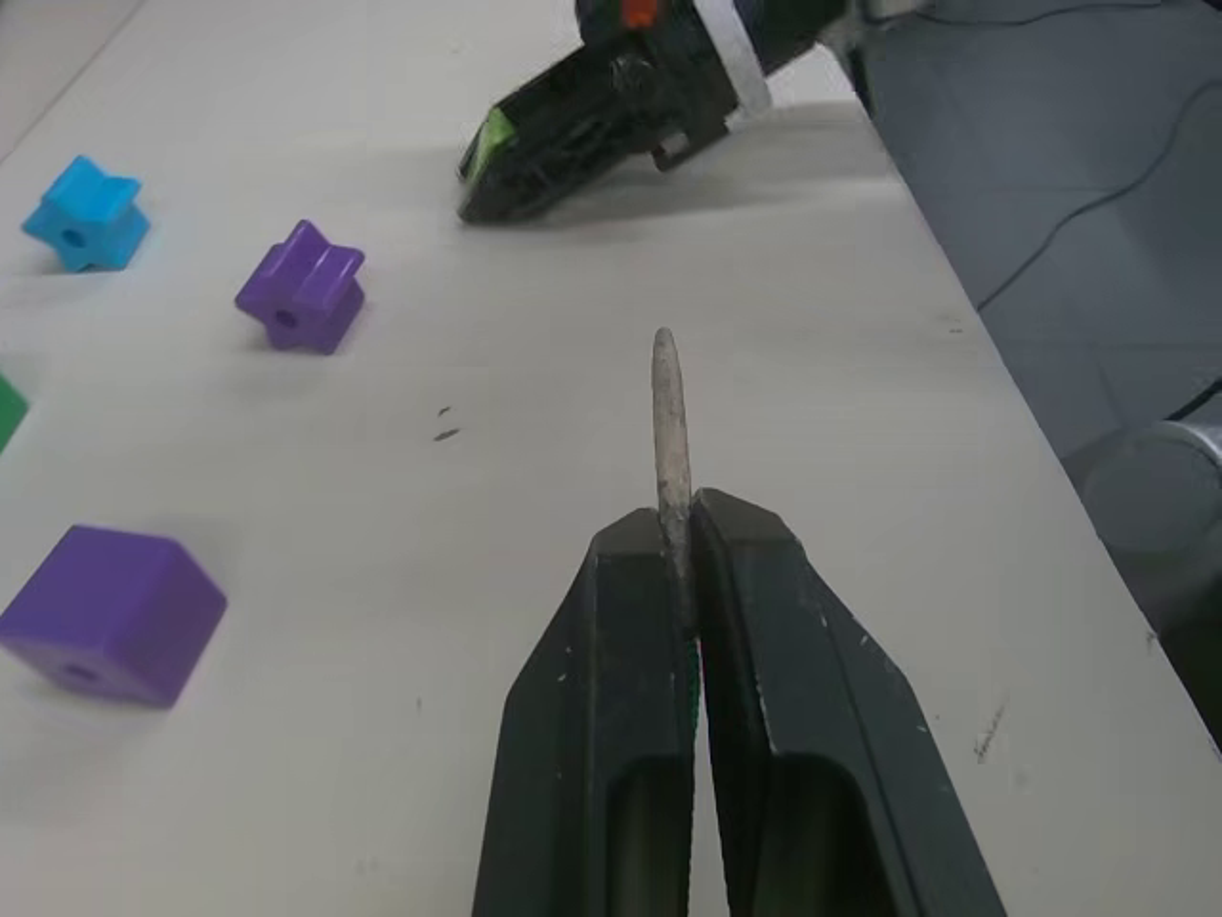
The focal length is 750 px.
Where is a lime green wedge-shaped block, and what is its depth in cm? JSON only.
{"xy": [14, 405], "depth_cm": 23.1}
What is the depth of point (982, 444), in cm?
20.2
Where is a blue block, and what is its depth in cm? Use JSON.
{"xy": [86, 218], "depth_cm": 26.8}
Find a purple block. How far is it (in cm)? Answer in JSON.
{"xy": [117, 616], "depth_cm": 15.7}
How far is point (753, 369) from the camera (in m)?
0.226
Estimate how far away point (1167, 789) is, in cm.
14.4
